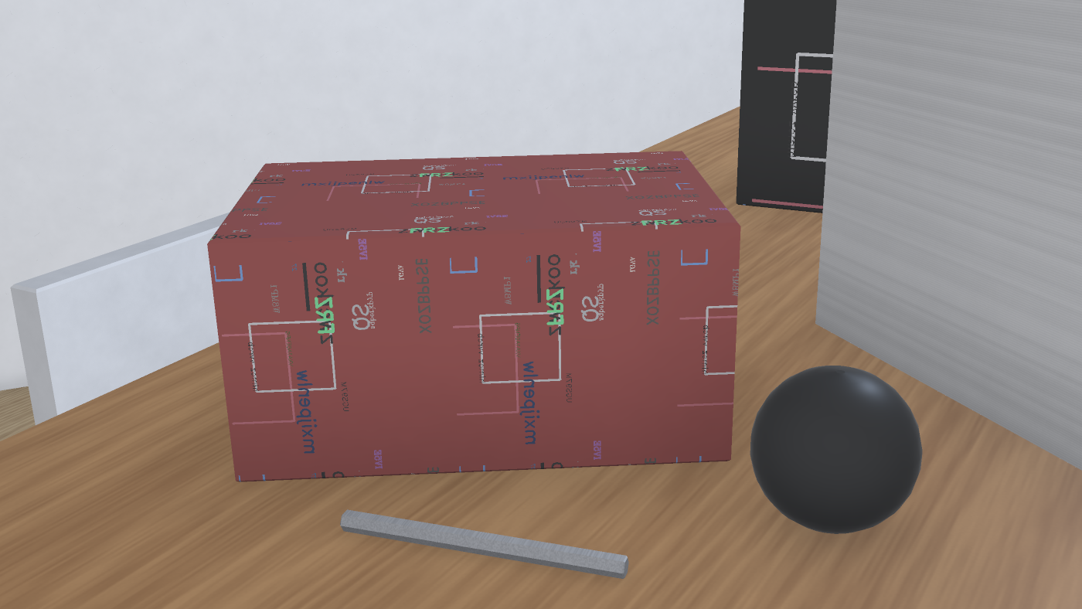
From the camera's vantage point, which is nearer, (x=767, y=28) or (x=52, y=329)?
(x=767, y=28)

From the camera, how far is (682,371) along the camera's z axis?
0.308m

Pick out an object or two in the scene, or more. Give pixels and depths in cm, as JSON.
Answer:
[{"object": "ball", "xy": [835, 449], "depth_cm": 26.2}]

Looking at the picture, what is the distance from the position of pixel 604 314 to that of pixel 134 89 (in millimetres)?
2396

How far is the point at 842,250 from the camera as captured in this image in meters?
0.394

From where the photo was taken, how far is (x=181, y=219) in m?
2.606

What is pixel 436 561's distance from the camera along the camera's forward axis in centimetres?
27.5

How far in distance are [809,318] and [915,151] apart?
0.086 metres

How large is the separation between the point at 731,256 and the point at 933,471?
0.080m

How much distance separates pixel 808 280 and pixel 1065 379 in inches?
6.05

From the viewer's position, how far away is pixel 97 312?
1663 mm

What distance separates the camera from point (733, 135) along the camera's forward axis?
714mm

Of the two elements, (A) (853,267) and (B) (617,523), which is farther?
(A) (853,267)

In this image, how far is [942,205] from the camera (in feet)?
1.133

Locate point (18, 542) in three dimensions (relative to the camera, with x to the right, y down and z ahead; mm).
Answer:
(-127, 58, 286)

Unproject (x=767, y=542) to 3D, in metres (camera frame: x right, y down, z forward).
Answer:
(0.054, 0.057, 0.280)

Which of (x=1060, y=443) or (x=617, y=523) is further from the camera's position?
(x=1060, y=443)

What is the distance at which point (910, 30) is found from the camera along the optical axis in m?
0.347
